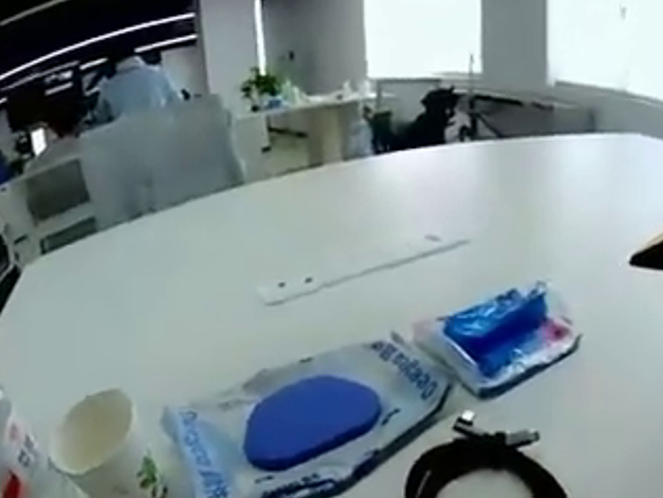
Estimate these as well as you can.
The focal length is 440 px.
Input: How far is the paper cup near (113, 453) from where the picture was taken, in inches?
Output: Its depth is about 8.5 inches.
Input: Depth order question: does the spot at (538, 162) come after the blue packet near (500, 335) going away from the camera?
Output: yes
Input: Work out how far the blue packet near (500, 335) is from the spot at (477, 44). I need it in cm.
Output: Looks like 328.4 centimetres.
